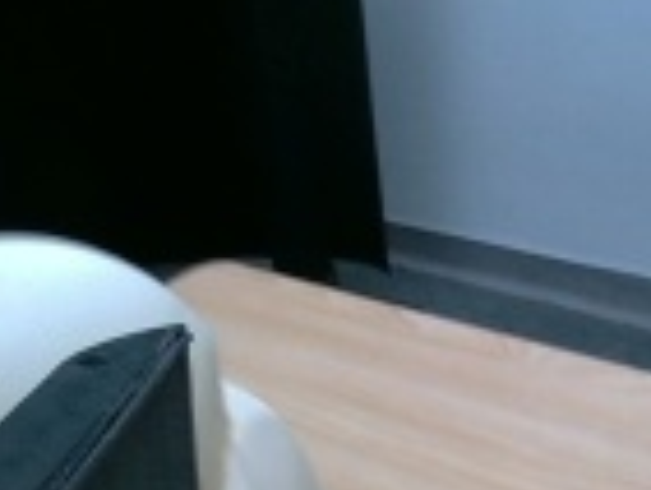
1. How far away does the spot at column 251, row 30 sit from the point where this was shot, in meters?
1.66 m
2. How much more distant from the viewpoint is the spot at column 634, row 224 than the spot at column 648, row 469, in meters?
1.25 m
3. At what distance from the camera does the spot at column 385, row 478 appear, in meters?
0.50 m
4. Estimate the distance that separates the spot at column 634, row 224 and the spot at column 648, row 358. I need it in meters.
0.25 m
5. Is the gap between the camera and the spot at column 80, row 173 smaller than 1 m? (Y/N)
N
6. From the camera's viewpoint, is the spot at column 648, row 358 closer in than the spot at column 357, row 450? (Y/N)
N
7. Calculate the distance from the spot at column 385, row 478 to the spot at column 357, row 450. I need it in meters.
0.03 m
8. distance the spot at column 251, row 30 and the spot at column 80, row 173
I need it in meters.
0.38 m
